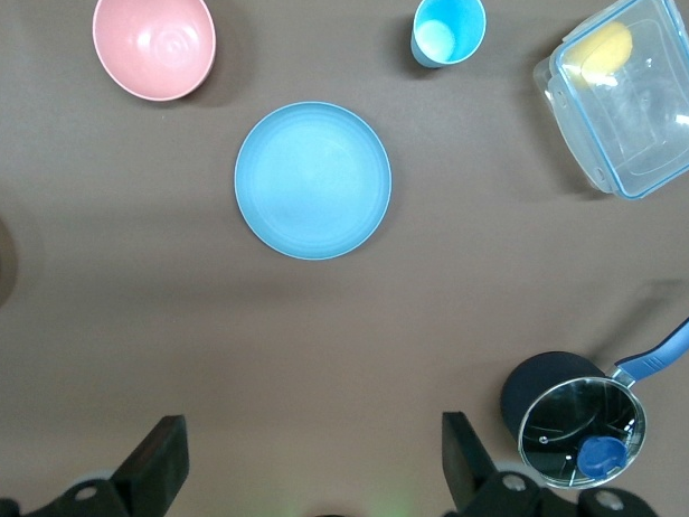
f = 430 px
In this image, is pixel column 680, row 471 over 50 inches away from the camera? No
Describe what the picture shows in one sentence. A robot gripper is above a grey-brown surface holding a pink bowl, a blue plate, a blue cup, a clear container with a yellow item in it, and a dark pot with a glass lid and blue handle.
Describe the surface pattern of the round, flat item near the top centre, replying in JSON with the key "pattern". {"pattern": "plain"}
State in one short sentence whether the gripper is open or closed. The gripper is open.
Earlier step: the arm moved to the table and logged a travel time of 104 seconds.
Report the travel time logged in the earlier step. 104 seconds
